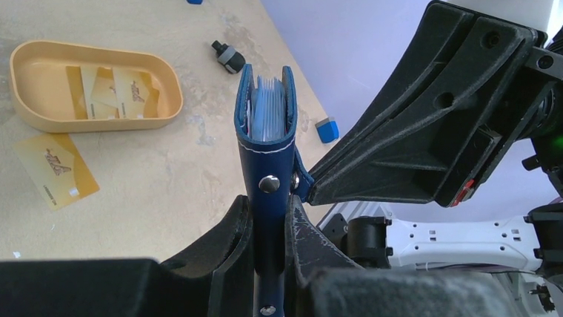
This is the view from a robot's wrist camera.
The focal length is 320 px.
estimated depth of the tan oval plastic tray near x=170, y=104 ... 47.1 centimetres
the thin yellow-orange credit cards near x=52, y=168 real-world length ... 8.5 centimetres
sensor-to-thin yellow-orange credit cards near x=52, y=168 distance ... 35.8 centimetres
